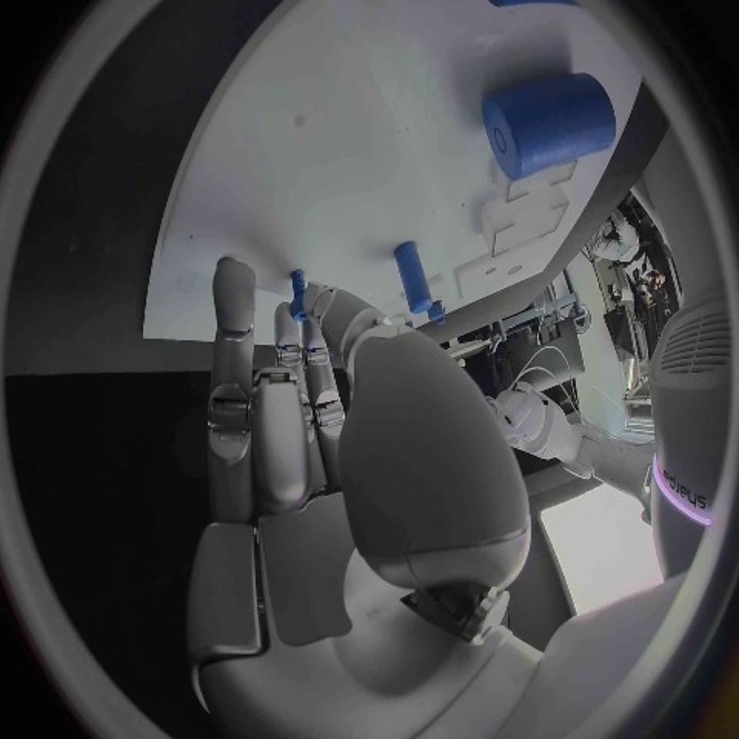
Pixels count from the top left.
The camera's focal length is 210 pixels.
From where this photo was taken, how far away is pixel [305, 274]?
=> The range from the camera to pixel [305, 274] is 124 mm.
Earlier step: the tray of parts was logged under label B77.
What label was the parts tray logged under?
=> B77
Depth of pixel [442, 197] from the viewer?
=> The camera is separated from pixel [442, 197] by 96 mm.
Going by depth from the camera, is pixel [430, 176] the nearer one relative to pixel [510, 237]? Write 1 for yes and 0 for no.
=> 1
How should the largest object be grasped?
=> Wrap the whole hand around its curved side
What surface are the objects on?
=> A white tabletop
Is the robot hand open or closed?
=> The hand is partly closed, with its thumb and fingertips pinching together.
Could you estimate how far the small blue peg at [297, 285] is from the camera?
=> The small blue peg at [297, 285] is at a depth of 115 mm.
